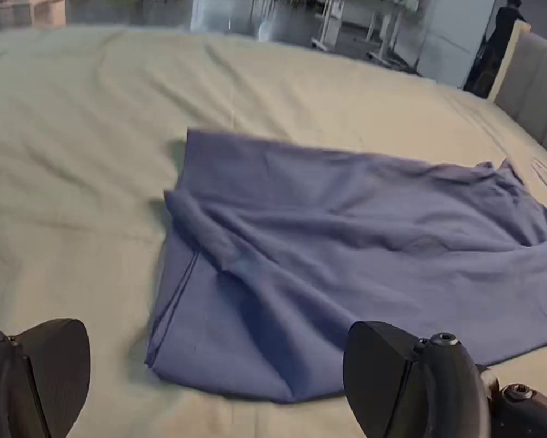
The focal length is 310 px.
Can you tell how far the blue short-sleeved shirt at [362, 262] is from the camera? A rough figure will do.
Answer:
266 millimeters
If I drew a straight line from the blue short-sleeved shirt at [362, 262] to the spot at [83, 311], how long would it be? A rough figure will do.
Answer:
223 millimeters
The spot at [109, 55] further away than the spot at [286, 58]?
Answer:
Nope
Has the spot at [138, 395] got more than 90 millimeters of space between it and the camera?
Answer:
Yep
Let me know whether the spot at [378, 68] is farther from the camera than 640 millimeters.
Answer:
Yep
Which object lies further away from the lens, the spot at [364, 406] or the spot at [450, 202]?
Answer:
The spot at [450, 202]
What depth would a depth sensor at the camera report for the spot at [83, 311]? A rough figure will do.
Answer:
177 millimeters
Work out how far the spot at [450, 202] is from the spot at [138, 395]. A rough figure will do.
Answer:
402 millimeters
